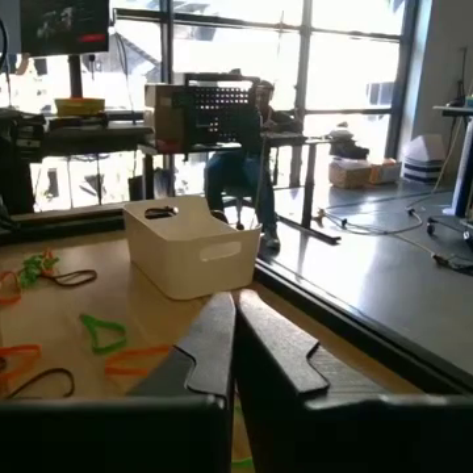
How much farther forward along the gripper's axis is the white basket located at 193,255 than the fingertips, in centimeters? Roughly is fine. 37
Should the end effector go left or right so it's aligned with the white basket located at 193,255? left
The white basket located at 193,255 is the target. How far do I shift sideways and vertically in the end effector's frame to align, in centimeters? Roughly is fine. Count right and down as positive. (-2, 14)
